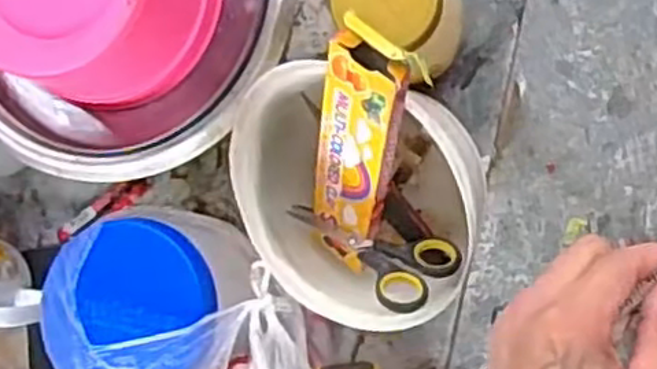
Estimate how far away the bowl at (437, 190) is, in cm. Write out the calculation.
Edges: (324, 60), (324, 317)
Real size ≈ 17.7 cm
Size in the image = 317 - 60 = 257 px
Focal length ≈ 860 px
Distance from the camera = focal length * real size / size in the image = 860 * 17.7 / 257 = 59.2 cm
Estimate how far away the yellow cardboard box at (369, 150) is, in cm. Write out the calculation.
Edges: (371, 26), (344, 258)
Real size ≈ 15.0 cm
Size in the image = sqrt((371 - 344)^2 + (258 - 26)^2) = 234 px
Distance from the camera = focal length * real size / size in the image = 860 * 15.0 / 234 = 55.1 cm
